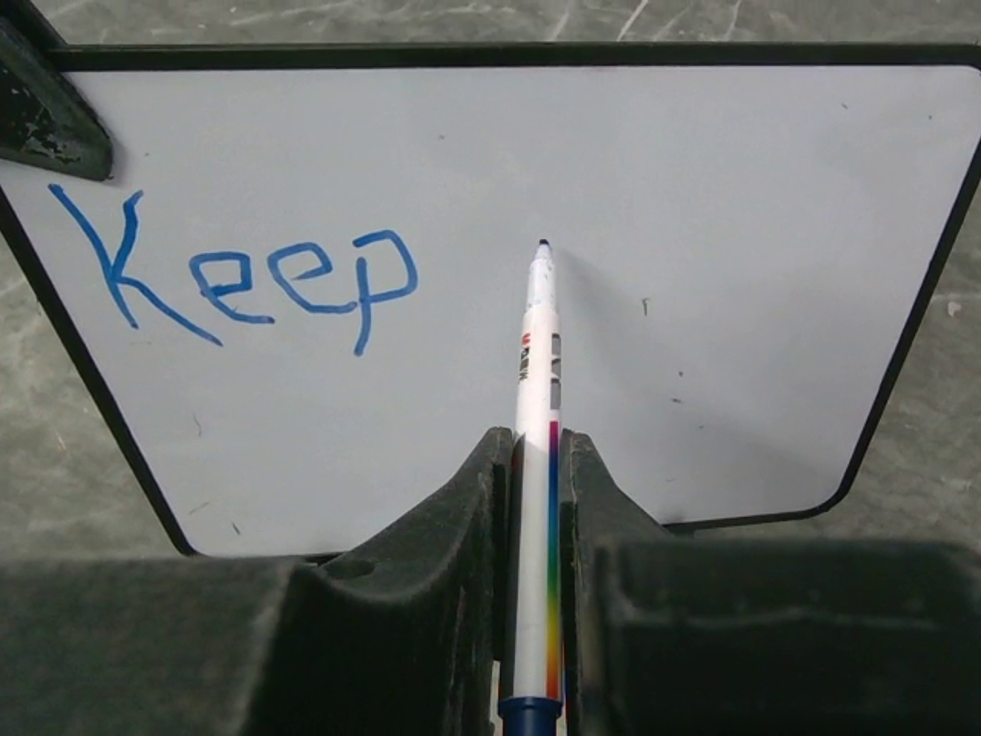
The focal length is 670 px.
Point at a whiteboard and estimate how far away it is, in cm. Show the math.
Pixel: (744, 180)
Edges: (44, 303), (927, 300)
Span in pixels = √((927 - 44)² + (303 - 300)²) = 883 px
True span ≈ 29.9 cm
Depth = focal length × true span / span in pixels = 670 × 29.9 / 883 = 22.7 cm
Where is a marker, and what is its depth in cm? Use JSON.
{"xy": [531, 690], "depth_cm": 9.8}
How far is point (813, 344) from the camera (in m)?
0.25
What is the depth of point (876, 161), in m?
0.21
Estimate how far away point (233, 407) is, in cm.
23.9
